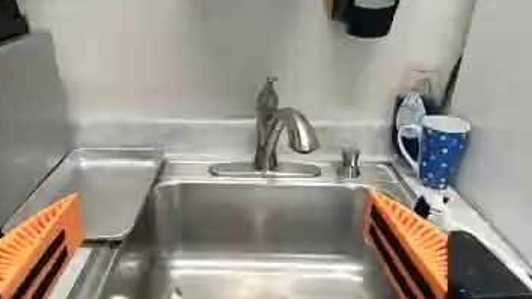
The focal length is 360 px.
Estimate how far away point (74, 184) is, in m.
0.799
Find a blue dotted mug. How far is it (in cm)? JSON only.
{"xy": [442, 135], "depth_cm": 72.1}
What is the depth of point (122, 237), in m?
0.638
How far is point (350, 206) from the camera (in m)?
0.807
